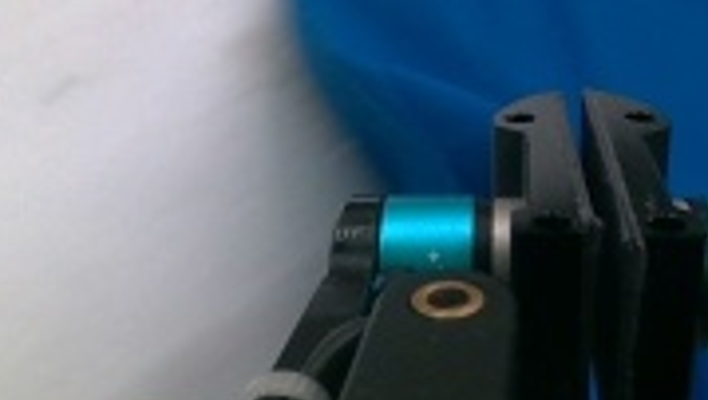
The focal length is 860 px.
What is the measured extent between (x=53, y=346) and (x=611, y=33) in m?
0.15

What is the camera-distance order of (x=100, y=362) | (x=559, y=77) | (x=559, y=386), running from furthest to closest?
(x=559, y=77) → (x=100, y=362) → (x=559, y=386)

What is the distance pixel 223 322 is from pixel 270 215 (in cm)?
2.4

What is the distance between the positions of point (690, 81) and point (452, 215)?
0.501 ft

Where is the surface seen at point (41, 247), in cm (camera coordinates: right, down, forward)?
(-5.3, 0.8, 16.1)

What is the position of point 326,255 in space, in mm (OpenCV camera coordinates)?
(-5, 11, 171)

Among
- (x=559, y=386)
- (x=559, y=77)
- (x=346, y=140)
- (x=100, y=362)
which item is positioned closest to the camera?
(x=559, y=386)

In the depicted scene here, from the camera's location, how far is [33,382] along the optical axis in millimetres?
149

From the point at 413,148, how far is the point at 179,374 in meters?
0.06

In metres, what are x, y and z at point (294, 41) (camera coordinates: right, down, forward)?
(-0.013, -0.036, 0.199)

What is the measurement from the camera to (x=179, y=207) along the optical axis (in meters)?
0.17

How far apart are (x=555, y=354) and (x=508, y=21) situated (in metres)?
0.14

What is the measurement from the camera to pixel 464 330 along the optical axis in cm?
7.0

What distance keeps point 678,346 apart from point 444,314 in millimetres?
28

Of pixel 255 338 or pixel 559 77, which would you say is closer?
pixel 255 338

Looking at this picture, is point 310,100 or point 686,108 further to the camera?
point 686,108

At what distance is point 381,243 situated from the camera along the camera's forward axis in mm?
92

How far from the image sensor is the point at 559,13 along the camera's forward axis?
22.2 cm

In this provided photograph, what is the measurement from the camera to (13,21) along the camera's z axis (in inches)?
7.29

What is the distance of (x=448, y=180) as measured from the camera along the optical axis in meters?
0.18

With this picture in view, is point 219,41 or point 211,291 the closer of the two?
point 211,291

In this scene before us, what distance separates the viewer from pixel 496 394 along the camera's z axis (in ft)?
0.20

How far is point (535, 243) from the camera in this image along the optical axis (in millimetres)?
85
